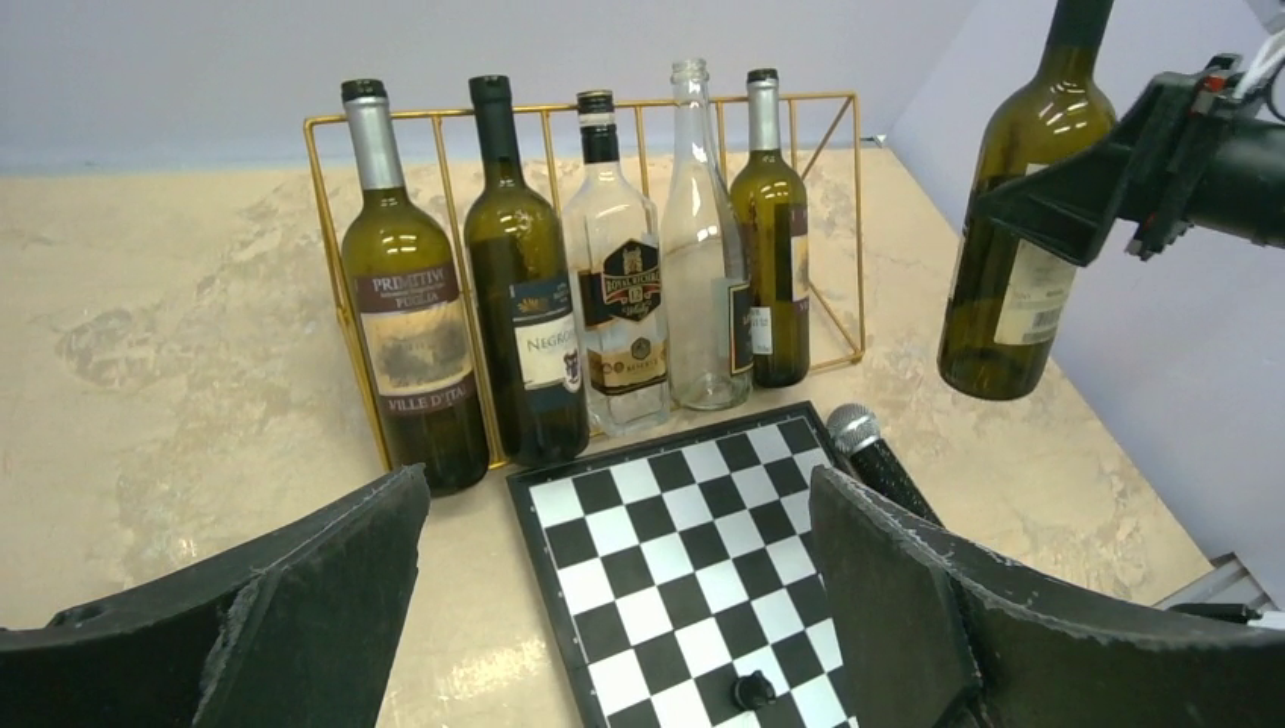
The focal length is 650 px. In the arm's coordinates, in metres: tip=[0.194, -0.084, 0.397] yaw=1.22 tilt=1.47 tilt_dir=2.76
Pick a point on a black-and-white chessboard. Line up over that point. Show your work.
Black-and-white chessboard: at (667, 524)
Where the gripper would land: (488, 717)
Error right in the image: about 0.125 m
Error up in the image: about 0.146 m
Image right, in the arm's axes = (cos(yaw), sin(yaw)) = (cos(1.22), sin(1.22)) = (0.344, 0.939)
Image up, in the arm's axes = (-sin(yaw), cos(yaw)) = (-0.939, 0.344)
Move = error right * image right + error up * image up = 0.125 * (0.344, 0.939) + 0.146 * (-0.939, 0.344) = (-0.094, 0.168) m
Goal = tip + move = (0.194, -0.084) + (-0.094, 0.168) = (0.100, 0.084) m
Distance to move = sqrt((-0.094)^2 + 0.168^2) = 0.193 m
Lined up already (within 0.02 m)? 0.193 >= 0.02, so no
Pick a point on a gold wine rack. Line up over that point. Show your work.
Gold wine rack: at (332, 254)
Where the gripper would land: (488, 717)
Error right in the image: about -0.158 m
Error up in the image: about 0.271 m
Image right, in the arm's axes = (cos(yaw), sin(yaw)) = (cos(1.22), sin(1.22)) = (0.344, 0.939)
Image up, in the arm's axes = (-sin(yaw), cos(yaw)) = (-0.939, 0.344)
Move = error right * image right + error up * image up = -0.158 * (0.344, 0.939) + 0.271 * (-0.939, 0.344) = (-0.309, -0.055) m
Goal = tip + move = (0.194, -0.084) + (-0.309, -0.055) = (-0.115, -0.139) m
Distance to move = sqrt((-0.309)^2 + (-0.055)^2) = 0.314 m
Lined up already (within 0.02 m)? 0.314 >= 0.02, so no
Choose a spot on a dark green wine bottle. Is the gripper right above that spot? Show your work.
Dark green wine bottle: at (511, 223)
Where the gripper would land: (488, 717)
Error right in the image: about -0.038 m, ignoring height (the point only appears right of the landing spot because of the viewpoint)
Error up in the image: about 0.291 m
Image right, in the arm's axes = (cos(yaw), sin(yaw)) = (cos(1.22), sin(1.22)) = (0.344, 0.939)
Image up, in the arm's axes = (-sin(yaw), cos(yaw)) = (-0.939, 0.344)
Move = error right * image right + error up * image up = -0.038 * (0.344, 0.939) + 0.291 * (-0.939, 0.344) = (-0.286, 0.064) m
Goal = tip + move = (0.194, -0.084) + (-0.286, 0.064) = (-0.092, -0.020) m
Distance to move = sqrt((-0.286)^2 + 0.064^2) = 0.293 m
Lined up (within 0.02 m)? 0.293 >= 0.02, so no
